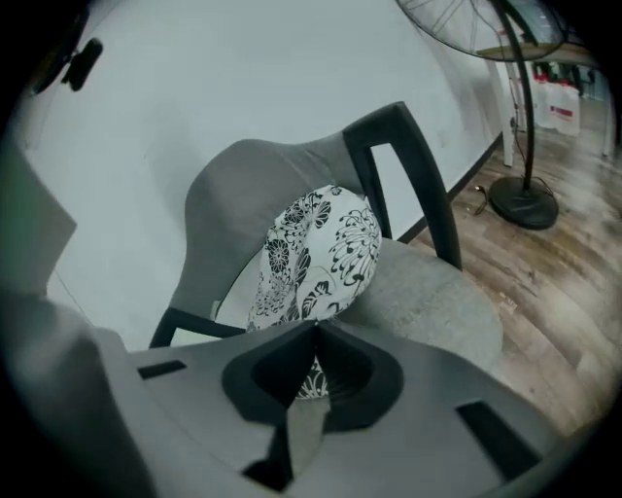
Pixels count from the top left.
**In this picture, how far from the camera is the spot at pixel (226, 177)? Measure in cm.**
33.3 cm

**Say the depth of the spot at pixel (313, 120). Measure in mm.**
335 mm

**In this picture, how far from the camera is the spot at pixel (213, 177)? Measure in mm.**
326 mm

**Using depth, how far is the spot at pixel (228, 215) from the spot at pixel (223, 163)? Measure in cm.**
14.3 cm

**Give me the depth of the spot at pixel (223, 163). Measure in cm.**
32.3 cm

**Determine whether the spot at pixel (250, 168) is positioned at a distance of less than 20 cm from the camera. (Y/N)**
N

